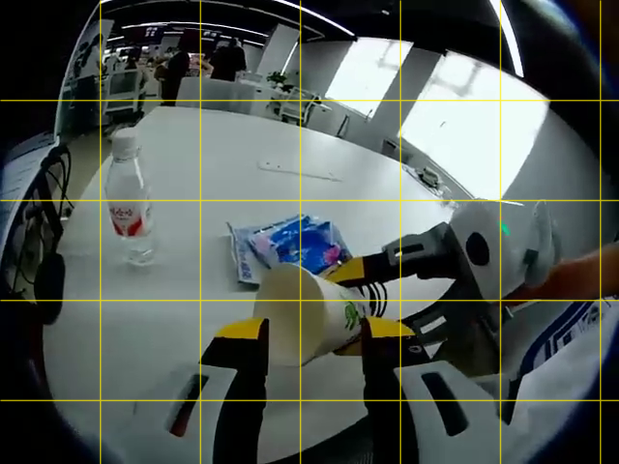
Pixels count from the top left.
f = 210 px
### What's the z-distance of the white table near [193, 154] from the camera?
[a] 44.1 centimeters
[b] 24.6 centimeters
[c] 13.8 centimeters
[a] 44.1 centimeters

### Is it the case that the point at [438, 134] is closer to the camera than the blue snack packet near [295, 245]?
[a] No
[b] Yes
[a] No

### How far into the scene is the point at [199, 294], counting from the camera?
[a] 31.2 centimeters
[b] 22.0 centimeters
[b] 22.0 centimeters

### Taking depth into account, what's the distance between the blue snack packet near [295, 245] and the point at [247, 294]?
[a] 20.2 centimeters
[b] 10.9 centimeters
[b] 10.9 centimeters

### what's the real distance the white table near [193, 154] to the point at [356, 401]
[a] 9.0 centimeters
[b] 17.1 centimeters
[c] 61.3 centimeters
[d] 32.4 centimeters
[c] 61.3 centimeters

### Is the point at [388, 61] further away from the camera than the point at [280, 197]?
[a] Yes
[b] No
[a] Yes

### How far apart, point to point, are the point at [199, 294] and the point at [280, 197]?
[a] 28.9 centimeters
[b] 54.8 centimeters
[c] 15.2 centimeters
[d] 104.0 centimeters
[a] 28.9 centimeters

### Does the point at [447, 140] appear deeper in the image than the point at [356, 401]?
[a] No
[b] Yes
[b] Yes

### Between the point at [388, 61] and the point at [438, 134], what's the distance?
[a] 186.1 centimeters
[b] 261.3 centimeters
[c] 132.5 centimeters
[a] 186.1 centimeters

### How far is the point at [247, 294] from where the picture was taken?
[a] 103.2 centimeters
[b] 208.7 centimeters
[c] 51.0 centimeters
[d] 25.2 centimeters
[d] 25.2 centimeters

